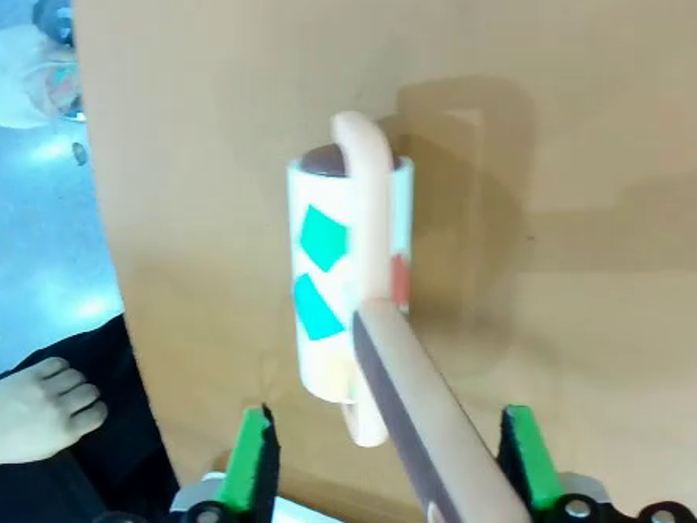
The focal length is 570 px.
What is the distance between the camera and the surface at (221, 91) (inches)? Approximately 10.6 inches.
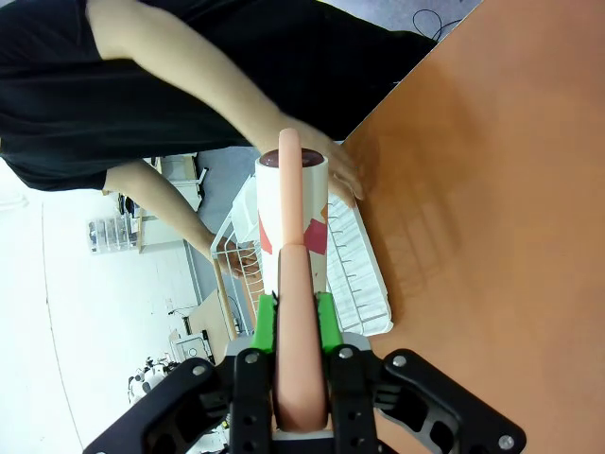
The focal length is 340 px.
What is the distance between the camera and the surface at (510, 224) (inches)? Approximately 13.3 inches.
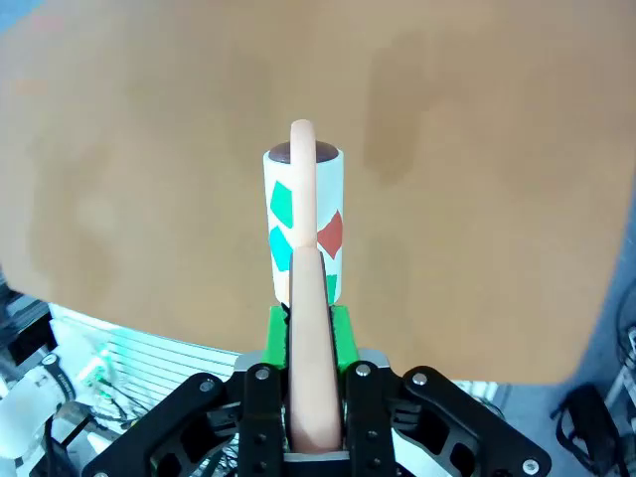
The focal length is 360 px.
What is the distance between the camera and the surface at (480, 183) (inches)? Approximately 13.6 inches.
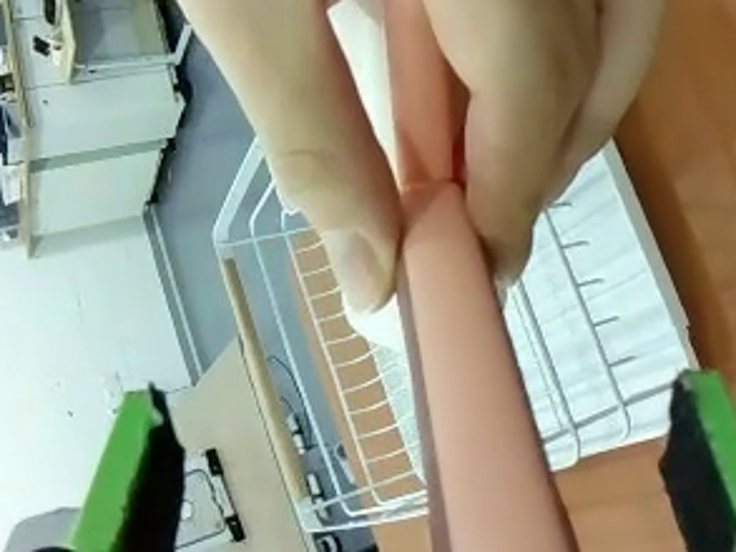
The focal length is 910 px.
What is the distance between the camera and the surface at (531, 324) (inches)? Approximately 25.4 inches.
